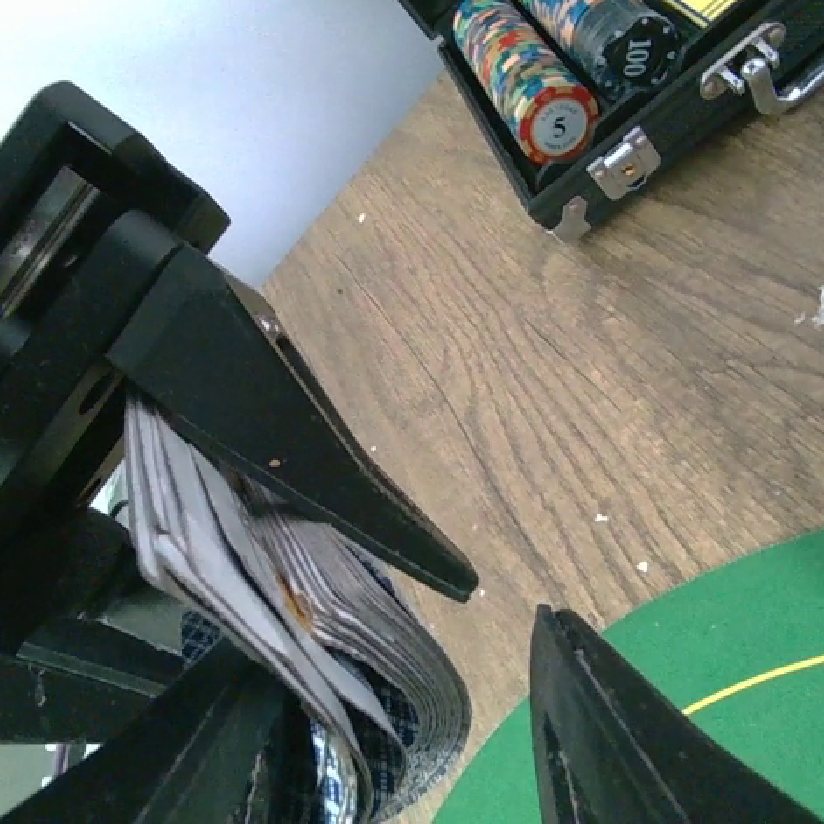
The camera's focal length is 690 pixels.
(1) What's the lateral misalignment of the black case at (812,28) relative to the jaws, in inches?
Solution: Looks like 6.2 inches to the right.
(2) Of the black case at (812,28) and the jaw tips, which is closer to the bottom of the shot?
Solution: The jaw tips are nearer the bottom of the shot than the black case at (812,28).
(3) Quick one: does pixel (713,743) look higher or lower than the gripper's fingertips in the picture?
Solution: Pixel (713,743) is lower in the picture.
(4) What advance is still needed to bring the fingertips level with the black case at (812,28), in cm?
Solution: Approximately 23.6 centimeters.
